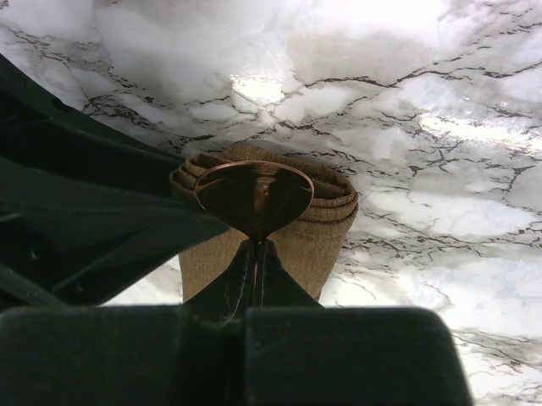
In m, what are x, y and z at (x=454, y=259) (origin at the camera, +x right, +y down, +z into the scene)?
(0.098, 0.029, 0.178)

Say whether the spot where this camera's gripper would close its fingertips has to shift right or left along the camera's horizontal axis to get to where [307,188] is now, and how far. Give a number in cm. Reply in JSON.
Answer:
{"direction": "right", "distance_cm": 2.0}

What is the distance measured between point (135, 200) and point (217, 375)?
9.5 cm

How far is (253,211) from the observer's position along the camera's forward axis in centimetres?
13.8

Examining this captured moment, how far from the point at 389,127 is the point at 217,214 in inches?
3.29

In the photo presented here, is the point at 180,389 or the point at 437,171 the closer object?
the point at 180,389

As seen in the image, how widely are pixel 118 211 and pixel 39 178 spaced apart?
2.8 cm

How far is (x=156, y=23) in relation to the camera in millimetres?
144

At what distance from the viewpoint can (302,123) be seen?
0.506 ft

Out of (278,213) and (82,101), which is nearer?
(278,213)

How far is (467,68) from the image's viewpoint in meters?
0.12

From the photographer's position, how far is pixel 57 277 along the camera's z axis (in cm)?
12.9

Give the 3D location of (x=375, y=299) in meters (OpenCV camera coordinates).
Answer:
(0.066, 0.061, 0.213)

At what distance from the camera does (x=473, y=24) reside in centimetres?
11.5

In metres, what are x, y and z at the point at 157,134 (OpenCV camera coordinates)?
(-0.063, -0.038, 0.180)

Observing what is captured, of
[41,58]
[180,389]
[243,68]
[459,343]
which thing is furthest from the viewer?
[459,343]

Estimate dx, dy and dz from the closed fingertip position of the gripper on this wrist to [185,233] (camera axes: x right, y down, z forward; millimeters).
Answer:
(-34, -7, 4)

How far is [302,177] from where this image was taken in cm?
13.6

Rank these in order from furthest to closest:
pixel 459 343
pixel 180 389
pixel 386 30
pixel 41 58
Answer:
pixel 459 343
pixel 41 58
pixel 386 30
pixel 180 389

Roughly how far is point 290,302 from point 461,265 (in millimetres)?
139

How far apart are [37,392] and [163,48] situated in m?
0.15

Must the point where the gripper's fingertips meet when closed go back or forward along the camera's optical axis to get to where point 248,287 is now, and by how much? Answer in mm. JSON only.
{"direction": "back", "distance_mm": 56}

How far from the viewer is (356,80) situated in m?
0.14

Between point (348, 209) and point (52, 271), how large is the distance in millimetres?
128

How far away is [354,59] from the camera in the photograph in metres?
0.13

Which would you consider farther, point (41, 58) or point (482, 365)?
point (482, 365)

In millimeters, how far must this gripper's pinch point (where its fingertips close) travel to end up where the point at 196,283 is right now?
83
